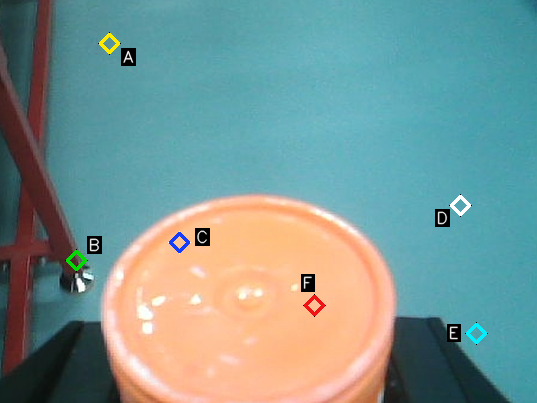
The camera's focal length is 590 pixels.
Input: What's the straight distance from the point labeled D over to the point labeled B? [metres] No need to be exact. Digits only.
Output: 1.0
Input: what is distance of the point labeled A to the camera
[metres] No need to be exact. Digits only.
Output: 1.9
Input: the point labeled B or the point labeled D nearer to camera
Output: point labeled B
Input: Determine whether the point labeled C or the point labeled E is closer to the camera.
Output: point labeled C
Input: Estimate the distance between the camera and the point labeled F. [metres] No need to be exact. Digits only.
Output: 0.1
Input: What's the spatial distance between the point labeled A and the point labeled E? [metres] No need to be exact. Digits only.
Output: 1.4
